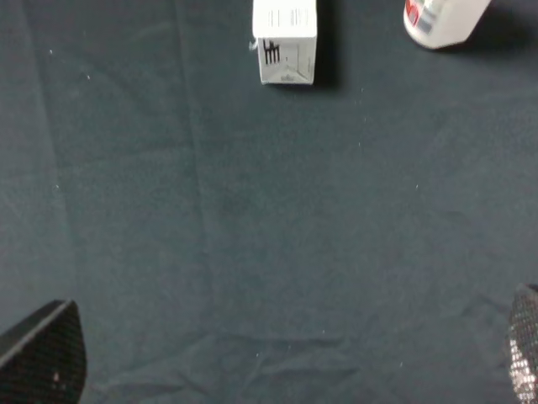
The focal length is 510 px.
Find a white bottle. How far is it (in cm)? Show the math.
Location: (438, 24)
Endpoints: (404, 24), (477, 24)
Apparent span = 477 - 404 = 73 px
Physical span: about 5.4 cm
Depth = focal length * physical span / apparent span = 510 * 5.4 / 73 = 37.7 cm
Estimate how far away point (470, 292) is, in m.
0.353
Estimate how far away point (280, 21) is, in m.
0.345
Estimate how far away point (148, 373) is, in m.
0.335
